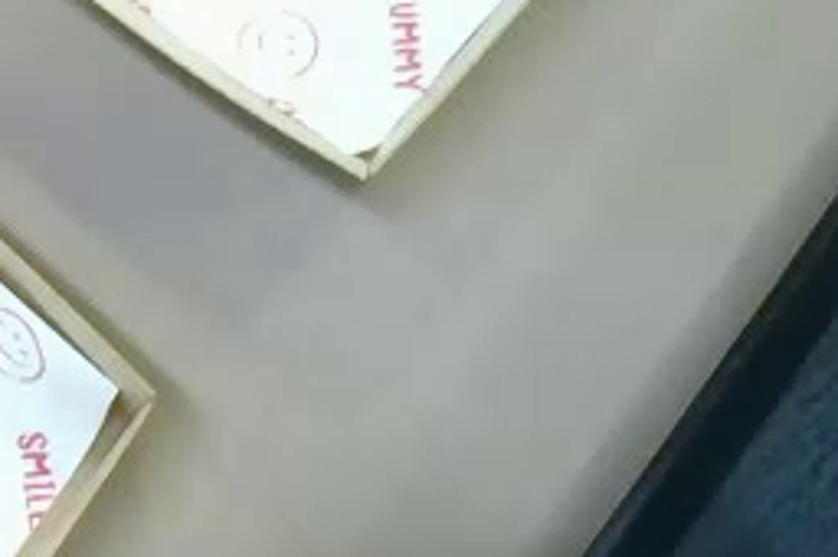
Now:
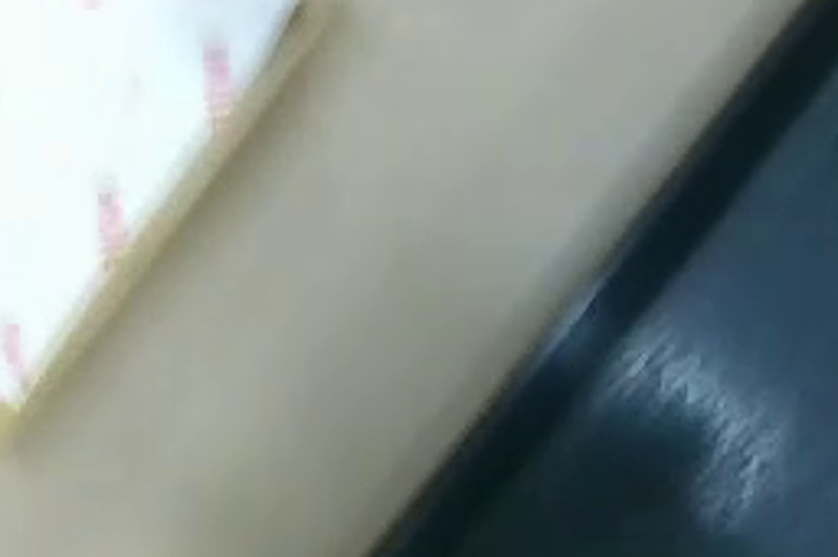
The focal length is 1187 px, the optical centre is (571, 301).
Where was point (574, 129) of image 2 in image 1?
[445, 537]
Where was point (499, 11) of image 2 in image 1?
[355, 400]
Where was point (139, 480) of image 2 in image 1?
out of view
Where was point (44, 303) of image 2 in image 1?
out of view
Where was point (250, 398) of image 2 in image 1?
out of view
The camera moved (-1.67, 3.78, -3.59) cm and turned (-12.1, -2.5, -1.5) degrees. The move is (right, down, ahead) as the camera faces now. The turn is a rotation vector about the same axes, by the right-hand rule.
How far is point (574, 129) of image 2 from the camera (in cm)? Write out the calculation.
Same point in image 1: (445, 537)
Lens distortion: small
With the camera's turn undone = (445, 537) rotated by (12.1, 2.5, 1.5) degrees = (496, 280)
Shift in y = 280 - 129 = 151 px
Pixels from centre = 280 - 301 = -21 px
Depth = (focal length * move down - pixels from centre * move ahead) / shift = (1187 * 3.78 - (-21) * (-3.59)) / 151 = (4486.86 - 75.39) / 151 = 4411.47 / 151 = 29.2 cm
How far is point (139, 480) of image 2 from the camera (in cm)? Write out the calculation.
Same point in image 1: out of view, so can't triangulate
Estimated depth: about 28.2 cm
